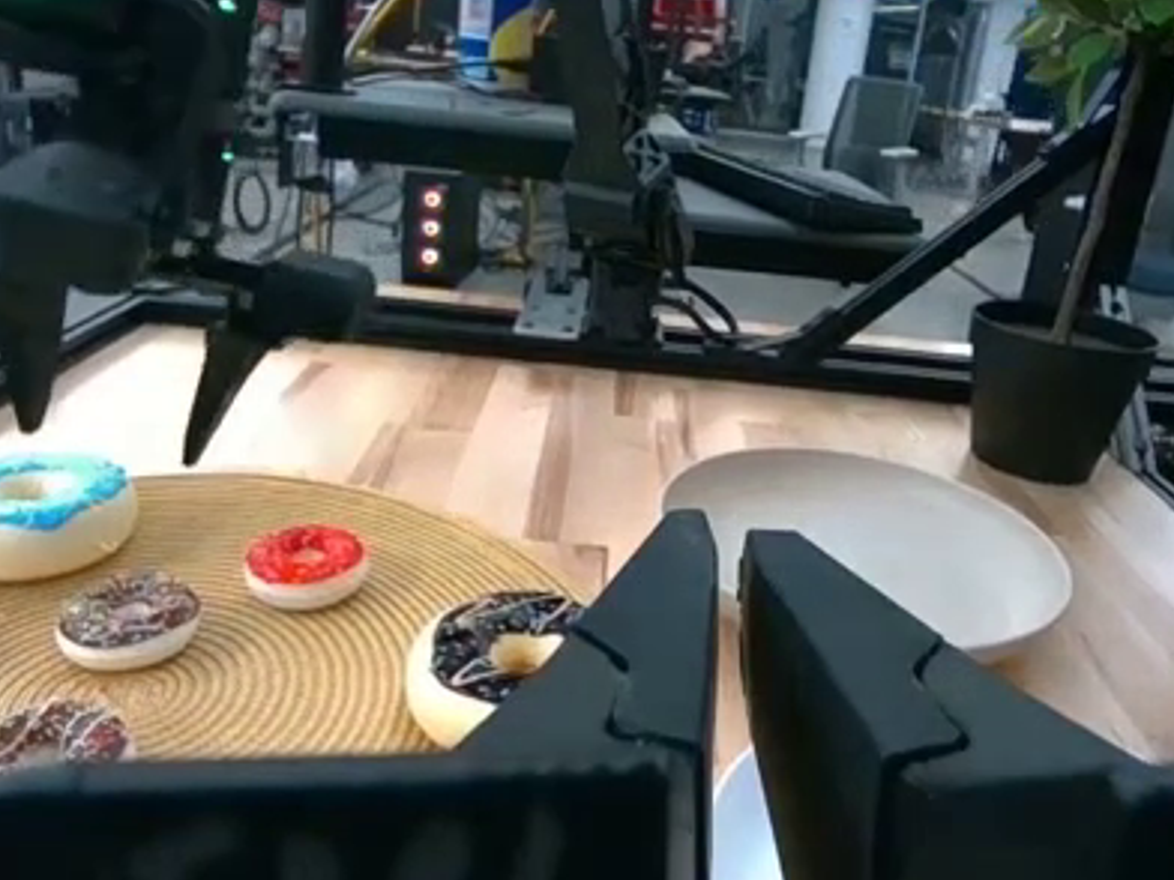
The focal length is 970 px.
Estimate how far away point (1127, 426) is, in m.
0.77
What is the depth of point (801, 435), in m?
0.75
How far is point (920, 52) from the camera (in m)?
4.46
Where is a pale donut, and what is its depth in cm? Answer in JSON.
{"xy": [25, 516], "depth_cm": 42.3}
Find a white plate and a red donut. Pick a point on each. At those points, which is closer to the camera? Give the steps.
White plate: pixel (923, 534), depth ≈ 55.8 cm
Red donut: pixel (303, 570), depth ≈ 43.0 cm
Compare the depths: 43.0 < 55.8
Closer to the camera: red donut
